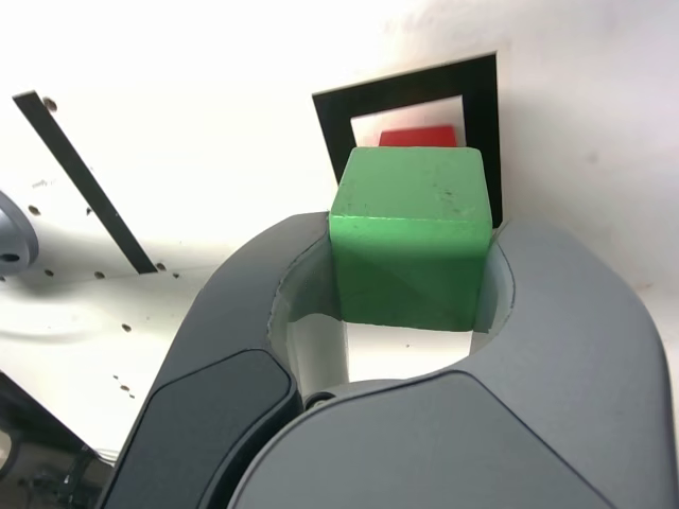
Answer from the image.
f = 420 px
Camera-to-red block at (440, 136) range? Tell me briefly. Estimated at 22.7 cm.
